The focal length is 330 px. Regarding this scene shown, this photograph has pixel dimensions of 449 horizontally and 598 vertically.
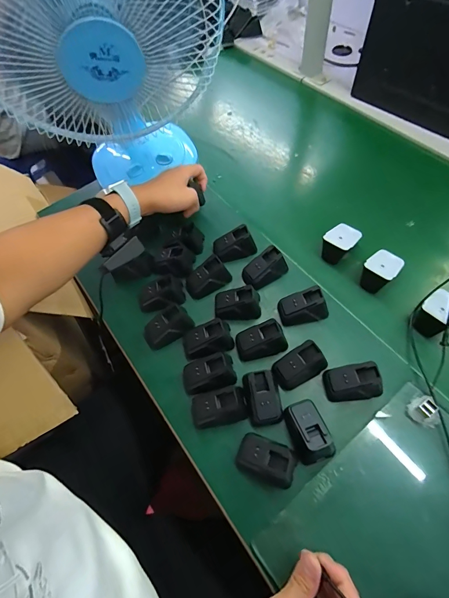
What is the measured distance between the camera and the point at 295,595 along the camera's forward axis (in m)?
0.284

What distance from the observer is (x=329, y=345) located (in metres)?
0.480

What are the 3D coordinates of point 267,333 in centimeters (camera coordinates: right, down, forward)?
(5.8, 4.7, 44.1)

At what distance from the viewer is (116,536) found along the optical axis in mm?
432

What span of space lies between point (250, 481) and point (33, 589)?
0.224 m

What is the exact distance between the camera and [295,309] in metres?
0.464

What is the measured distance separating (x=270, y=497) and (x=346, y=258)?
37.1 centimetres

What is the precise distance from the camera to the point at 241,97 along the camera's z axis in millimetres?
936

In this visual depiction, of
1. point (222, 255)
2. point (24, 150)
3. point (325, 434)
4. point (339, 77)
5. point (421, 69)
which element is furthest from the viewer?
point (24, 150)

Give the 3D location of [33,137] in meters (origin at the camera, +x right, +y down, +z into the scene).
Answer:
(-0.693, -0.585, 1.183)

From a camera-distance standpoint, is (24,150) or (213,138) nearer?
(213,138)

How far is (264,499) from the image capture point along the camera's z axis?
1.243 ft

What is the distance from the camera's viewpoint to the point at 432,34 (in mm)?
573

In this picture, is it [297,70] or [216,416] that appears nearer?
[216,416]

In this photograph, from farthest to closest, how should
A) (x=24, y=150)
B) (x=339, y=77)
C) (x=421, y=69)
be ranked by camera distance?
1. (x=24, y=150)
2. (x=339, y=77)
3. (x=421, y=69)

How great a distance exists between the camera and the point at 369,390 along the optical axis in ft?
1.341

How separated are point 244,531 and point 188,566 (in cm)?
10.5

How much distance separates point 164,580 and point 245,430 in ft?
0.662

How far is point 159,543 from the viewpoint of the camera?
0.437 meters

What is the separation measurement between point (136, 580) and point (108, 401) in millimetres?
292

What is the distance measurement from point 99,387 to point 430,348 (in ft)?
1.880

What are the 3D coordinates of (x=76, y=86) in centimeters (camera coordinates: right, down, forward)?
(-18.7, -26.9, 41.4)

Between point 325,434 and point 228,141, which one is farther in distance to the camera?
point 228,141
